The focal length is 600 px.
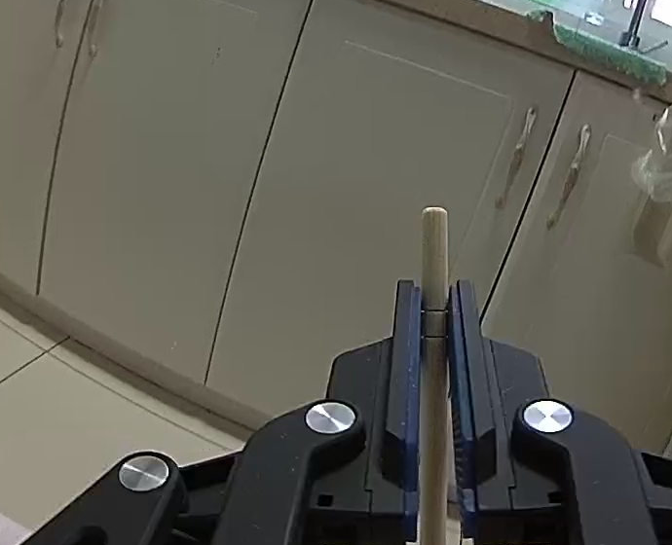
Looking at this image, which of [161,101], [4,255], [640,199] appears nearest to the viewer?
[640,199]

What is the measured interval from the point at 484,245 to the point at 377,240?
0.149m

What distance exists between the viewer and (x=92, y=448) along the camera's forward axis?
87.4cm

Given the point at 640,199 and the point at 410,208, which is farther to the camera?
the point at 410,208

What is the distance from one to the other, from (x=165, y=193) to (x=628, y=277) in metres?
0.693

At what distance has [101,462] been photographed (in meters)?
0.855

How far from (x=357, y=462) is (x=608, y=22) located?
136.1 cm

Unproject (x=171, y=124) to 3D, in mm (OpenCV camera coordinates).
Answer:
(-253, -214, 867)

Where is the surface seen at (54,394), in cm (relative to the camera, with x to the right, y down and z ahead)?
(-48.4, 22.8, 94.0)

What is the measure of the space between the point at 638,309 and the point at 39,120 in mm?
999

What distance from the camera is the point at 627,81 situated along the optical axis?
0.683 meters

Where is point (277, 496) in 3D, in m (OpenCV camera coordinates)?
(-0.008, 0.027, 0.069)

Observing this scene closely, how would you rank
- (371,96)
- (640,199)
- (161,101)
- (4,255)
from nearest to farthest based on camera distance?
(640,199) → (371,96) → (161,101) → (4,255)

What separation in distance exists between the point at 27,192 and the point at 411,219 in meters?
0.688

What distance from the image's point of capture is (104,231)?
96.0cm

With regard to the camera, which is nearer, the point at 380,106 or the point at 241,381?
the point at 380,106

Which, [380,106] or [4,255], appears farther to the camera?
[4,255]

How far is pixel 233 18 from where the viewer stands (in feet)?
2.605

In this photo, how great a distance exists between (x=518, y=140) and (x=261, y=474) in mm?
739

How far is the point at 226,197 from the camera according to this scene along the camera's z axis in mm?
881

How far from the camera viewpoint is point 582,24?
1158mm

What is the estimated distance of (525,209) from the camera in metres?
0.773

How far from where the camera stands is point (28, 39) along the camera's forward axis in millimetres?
891
